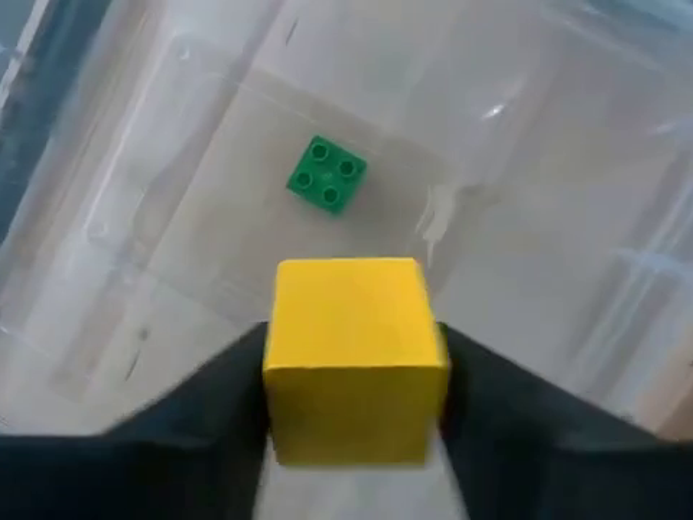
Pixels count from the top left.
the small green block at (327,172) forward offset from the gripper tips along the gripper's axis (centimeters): 15.3
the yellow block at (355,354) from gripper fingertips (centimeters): 2.9
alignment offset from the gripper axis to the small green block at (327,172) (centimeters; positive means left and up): 0.3, 1.6
